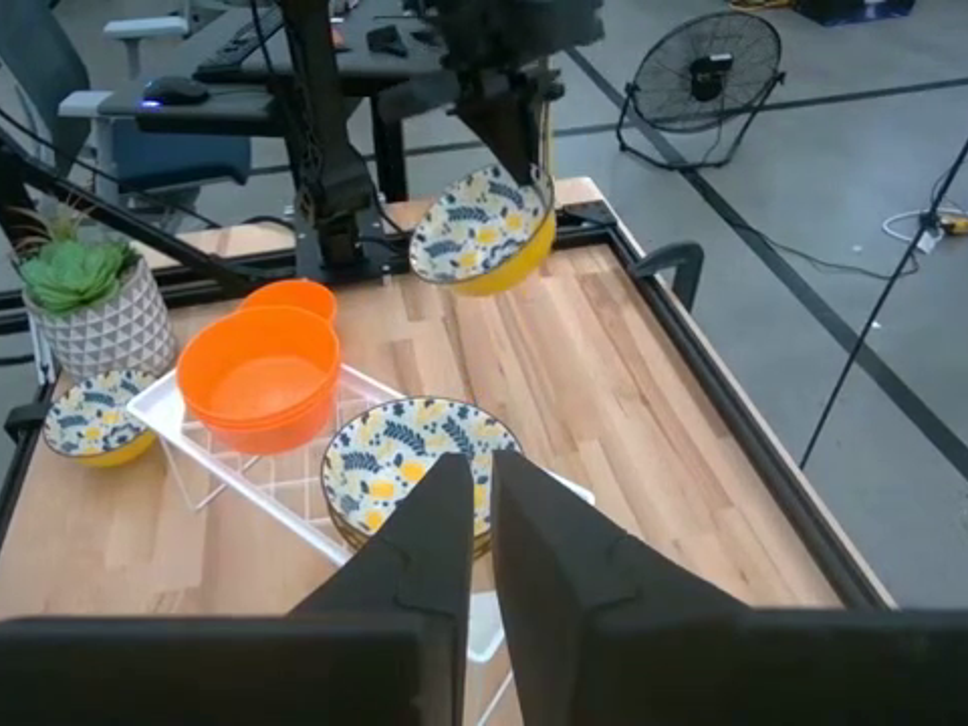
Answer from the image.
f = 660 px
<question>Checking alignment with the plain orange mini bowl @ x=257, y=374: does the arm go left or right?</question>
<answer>Left</answer>
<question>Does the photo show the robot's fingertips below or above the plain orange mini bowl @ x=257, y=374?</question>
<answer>Below</answer>
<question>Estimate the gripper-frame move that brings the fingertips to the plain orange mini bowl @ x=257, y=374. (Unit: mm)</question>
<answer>141 mm left; 134 mm down; 393 mm forward</answer>
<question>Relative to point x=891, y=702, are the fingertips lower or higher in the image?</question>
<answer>Higher</answer>
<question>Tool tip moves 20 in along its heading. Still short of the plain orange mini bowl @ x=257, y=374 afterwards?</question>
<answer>No</answer>
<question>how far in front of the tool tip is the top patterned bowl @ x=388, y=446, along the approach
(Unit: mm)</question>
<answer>290 mm</answer>
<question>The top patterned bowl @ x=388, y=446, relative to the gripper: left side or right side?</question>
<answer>Left</answer>
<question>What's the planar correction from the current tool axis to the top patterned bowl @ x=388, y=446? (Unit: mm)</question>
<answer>31 mm left; 145 mm down</answer>
